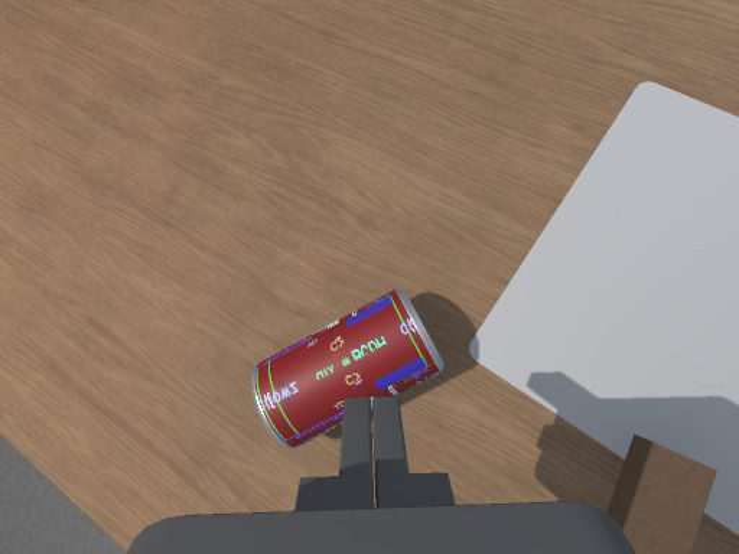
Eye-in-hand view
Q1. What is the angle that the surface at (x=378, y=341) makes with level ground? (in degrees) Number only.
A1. 5

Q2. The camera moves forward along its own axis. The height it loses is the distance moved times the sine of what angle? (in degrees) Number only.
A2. 75

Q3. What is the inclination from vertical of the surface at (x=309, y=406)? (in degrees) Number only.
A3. 67

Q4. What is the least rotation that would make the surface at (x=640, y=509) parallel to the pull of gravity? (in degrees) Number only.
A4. 89

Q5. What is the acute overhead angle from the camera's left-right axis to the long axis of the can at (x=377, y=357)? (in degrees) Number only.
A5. 27

